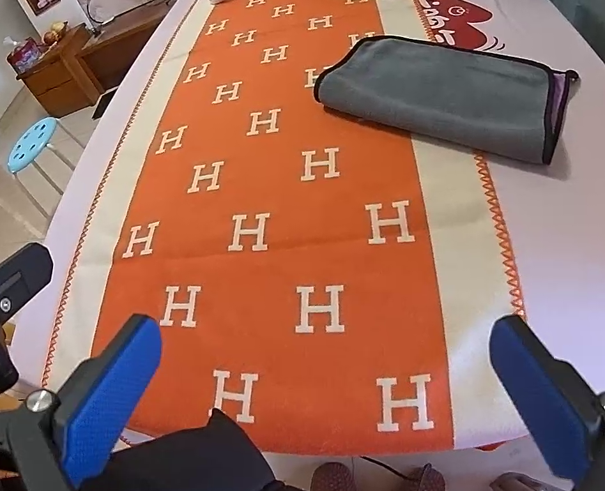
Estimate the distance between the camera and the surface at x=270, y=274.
0.386 metres
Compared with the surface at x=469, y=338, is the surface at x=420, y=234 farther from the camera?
yes
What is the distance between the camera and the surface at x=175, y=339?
0.375 metres
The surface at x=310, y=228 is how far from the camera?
0.400 metres
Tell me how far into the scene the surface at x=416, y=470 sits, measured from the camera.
0.854 metres
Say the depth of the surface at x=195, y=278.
0.408 metres
